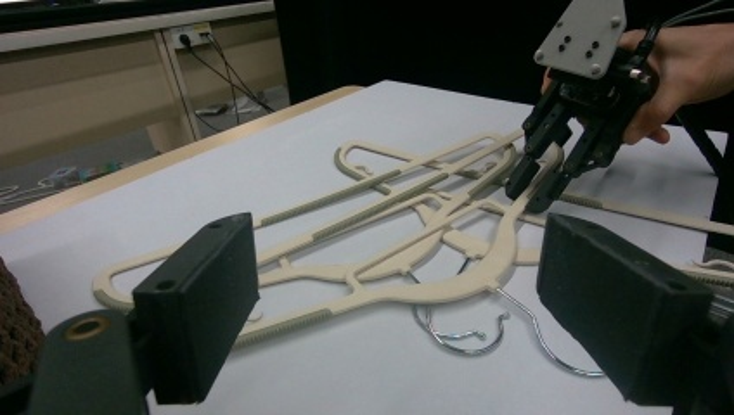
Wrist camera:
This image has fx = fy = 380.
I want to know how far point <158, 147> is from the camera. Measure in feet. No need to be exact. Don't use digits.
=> Six feet
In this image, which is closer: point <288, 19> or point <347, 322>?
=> Point <347, 322>
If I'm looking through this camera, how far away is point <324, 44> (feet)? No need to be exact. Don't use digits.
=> Five feet
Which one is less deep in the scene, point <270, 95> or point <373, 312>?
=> Point <373, 312>
